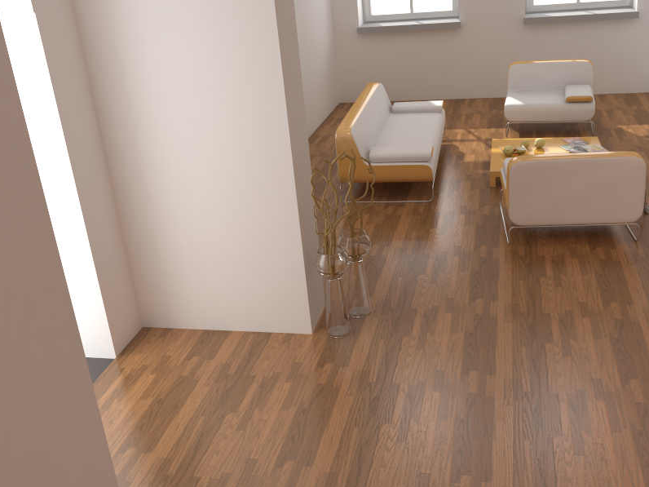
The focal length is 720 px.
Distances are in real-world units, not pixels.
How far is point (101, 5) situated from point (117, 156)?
84cm

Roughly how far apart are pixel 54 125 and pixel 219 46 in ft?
3.14

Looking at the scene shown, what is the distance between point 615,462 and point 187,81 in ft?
9.22

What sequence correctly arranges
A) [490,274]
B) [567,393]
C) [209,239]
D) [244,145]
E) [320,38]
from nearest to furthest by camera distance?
[567,393], [244,145], [209,239], [490,274], [320,38]

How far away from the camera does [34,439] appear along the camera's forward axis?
1830 mm

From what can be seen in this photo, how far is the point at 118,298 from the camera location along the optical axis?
4361 millimetres

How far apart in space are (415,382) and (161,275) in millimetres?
1690

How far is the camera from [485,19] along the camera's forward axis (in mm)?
9002

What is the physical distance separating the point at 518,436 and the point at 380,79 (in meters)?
6.98

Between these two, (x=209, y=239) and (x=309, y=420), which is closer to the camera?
(x=309, y=420)

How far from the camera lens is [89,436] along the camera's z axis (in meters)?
2.07

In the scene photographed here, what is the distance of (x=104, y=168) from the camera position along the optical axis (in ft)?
13.7

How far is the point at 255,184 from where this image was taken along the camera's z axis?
13.3ft

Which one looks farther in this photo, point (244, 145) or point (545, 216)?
point (545, 216)

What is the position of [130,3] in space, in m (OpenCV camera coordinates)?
(-1.02, -1.26, 3.78)

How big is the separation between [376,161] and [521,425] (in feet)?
10.4

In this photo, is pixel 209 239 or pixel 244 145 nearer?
pixel 244 145

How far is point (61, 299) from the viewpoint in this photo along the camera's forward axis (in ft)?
6.32

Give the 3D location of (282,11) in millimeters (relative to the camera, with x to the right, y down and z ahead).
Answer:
(-218, -1204, 3728)

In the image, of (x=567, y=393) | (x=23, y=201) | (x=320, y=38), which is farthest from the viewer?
(x=320, y=38)

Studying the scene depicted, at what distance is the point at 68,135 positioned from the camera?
3.84 metres

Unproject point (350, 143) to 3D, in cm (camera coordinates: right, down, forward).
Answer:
(22, -84, 610)

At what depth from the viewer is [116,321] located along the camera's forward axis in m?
4.34
